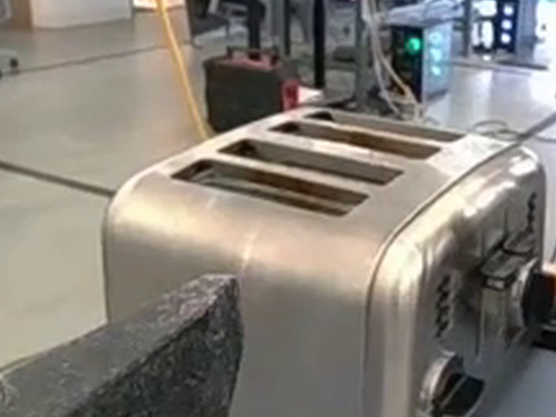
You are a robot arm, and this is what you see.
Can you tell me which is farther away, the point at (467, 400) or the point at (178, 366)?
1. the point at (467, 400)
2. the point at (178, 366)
1.
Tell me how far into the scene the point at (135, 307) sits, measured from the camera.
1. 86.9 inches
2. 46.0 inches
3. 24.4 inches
3.
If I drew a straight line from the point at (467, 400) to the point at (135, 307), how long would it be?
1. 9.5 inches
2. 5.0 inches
1.
